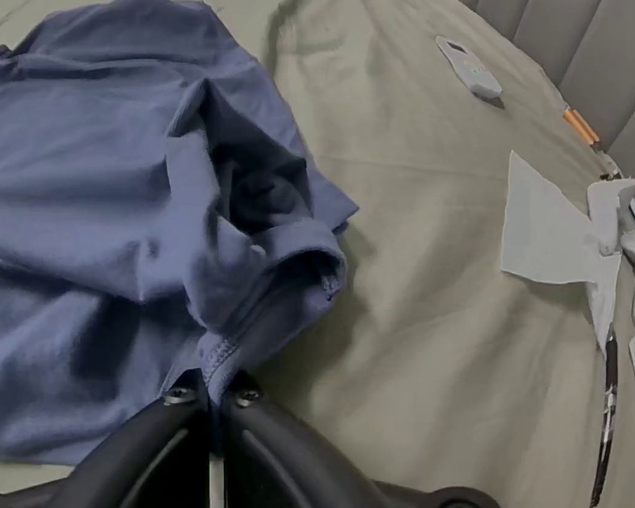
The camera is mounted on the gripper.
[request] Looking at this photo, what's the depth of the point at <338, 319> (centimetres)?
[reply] 15.8 cm
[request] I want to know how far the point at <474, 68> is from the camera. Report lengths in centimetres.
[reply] 36.6 cm
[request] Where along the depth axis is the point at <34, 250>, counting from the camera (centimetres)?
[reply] 10.8 cm
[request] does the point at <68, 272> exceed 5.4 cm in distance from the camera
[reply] Yes
